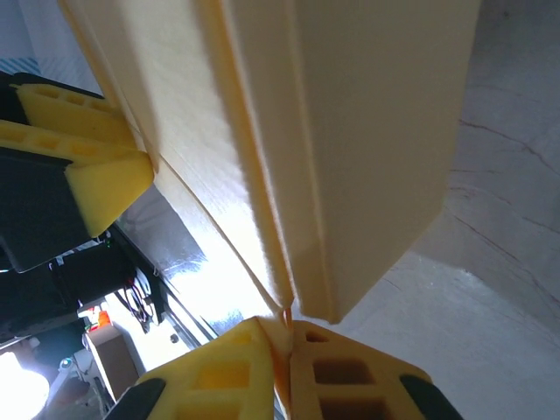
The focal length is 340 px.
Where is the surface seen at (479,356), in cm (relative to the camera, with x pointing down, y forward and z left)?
(4.2, 9.9, -5.9)

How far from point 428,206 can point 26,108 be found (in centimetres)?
17.5

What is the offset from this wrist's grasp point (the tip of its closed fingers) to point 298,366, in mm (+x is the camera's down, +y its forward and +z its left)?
(-5, -26, -3)

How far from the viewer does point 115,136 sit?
0.171 meters

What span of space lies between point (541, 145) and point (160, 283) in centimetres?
34.8

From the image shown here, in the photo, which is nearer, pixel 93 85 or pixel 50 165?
pixel 50 165

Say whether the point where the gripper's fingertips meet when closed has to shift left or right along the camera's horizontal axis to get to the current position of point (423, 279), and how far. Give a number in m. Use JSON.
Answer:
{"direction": "right", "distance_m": 0.044}

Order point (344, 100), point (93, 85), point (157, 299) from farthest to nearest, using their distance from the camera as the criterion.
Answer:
point (157, 299) > point (93, 85) > point (344, 100)

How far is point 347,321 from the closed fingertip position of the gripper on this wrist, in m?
0.056

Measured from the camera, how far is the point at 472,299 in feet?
0.312

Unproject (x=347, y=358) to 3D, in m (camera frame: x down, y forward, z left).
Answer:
(0.030, 0.071, -0.015)

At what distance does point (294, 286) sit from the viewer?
0.070 metres

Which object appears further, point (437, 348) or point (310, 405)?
point (437, 348)

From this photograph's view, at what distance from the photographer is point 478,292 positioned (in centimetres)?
9.3

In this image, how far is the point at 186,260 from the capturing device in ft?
0.879

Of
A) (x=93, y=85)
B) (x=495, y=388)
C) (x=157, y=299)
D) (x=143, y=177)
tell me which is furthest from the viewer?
(x=157, y=299)

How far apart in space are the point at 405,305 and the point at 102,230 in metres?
0.122

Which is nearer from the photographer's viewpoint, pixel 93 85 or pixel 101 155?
pixel 101 155

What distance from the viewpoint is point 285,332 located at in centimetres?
7.4

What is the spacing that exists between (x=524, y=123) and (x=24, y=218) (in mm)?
161

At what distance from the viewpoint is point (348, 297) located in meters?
0.074

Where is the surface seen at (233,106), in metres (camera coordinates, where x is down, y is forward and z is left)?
(-0.016, 0.052, 0.006)

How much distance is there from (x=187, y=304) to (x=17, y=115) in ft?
0.648

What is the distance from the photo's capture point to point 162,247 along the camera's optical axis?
309 millimetres

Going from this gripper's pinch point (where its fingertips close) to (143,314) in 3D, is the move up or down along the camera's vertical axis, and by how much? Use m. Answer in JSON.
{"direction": "down", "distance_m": 0.091}

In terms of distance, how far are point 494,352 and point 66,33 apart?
1.395 ft

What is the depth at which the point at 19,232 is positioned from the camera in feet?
0.434
